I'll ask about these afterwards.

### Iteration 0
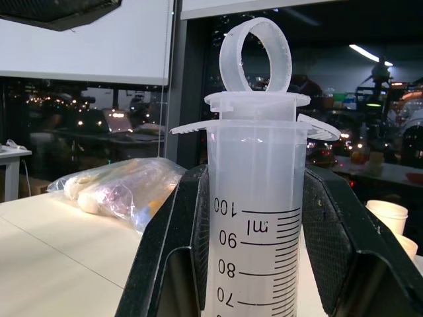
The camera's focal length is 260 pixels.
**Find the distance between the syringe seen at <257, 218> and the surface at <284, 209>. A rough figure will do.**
I get 0.01 metres.


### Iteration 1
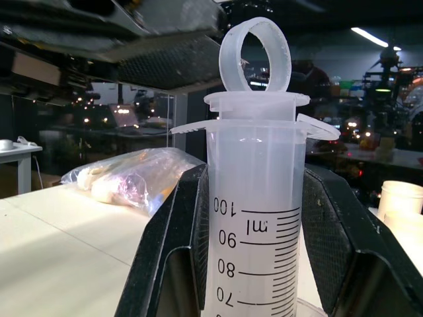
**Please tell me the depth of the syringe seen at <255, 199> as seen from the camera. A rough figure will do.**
Close to 0.08 metres.

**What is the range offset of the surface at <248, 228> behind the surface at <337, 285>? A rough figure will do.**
Around 0.02 metres deeper.

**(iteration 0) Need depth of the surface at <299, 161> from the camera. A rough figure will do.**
Looks like 0.08 metres.

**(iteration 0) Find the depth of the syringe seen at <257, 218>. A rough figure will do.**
That's 0.08 metres.

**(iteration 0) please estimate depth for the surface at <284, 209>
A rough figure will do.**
The depth is 0.08 metres.

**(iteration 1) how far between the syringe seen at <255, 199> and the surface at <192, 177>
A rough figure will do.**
I get 0.02 metres.

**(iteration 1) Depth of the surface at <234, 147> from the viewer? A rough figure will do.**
Looks like 0.08 metres.

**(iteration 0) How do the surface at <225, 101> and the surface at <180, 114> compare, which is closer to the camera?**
Going with the surface at <225, 101>.

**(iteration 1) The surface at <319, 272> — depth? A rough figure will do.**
Roughly 0.07 metres from the viewpoint.

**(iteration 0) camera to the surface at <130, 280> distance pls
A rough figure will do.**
0.06 metres or so.

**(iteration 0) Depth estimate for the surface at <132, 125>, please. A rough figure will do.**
1.04 metres.

